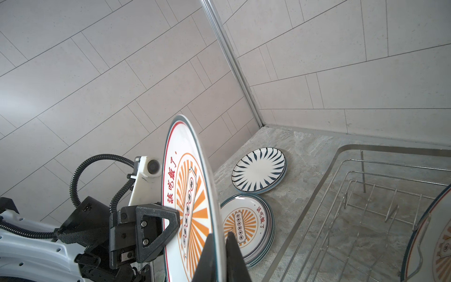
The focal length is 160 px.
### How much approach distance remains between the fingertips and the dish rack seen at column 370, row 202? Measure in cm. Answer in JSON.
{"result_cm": 19.1}

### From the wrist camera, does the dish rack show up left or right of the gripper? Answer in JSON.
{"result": "right"}

